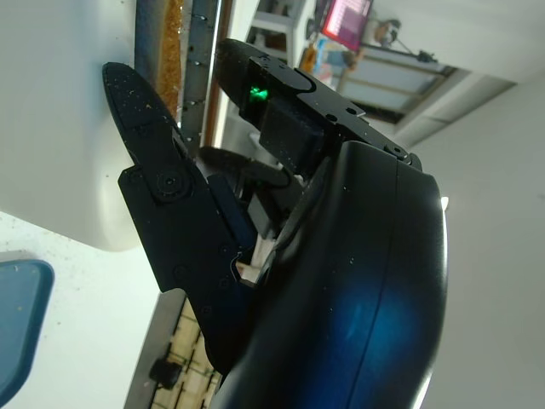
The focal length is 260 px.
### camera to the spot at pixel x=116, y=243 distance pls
5.1 inches

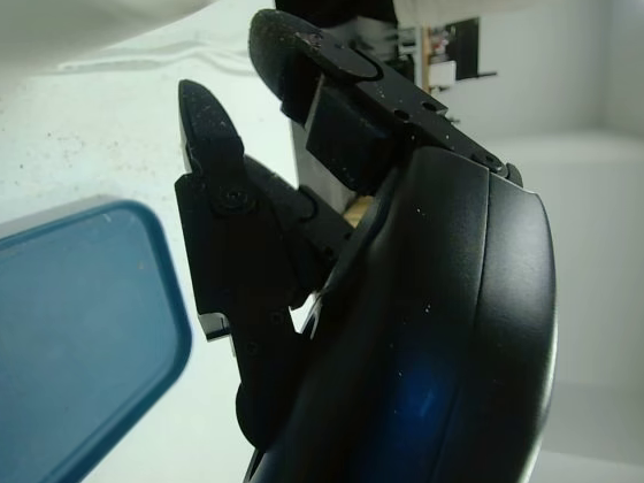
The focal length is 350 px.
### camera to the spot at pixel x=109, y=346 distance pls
10.0 inches

